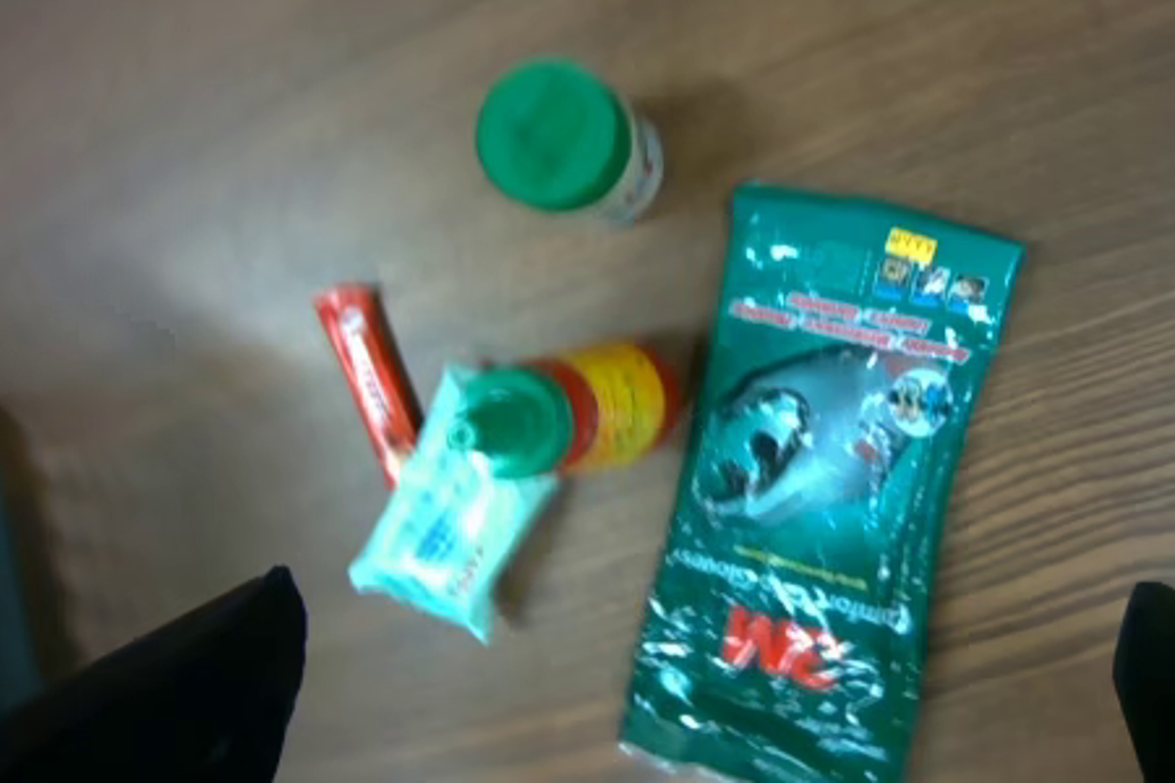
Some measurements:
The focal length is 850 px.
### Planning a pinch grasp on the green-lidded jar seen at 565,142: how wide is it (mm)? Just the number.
61

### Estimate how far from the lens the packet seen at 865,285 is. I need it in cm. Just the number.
39.9

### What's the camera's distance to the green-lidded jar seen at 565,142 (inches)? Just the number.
14.4

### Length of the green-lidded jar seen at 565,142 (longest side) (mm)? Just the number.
89

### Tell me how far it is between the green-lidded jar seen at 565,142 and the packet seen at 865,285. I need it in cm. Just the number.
15.3

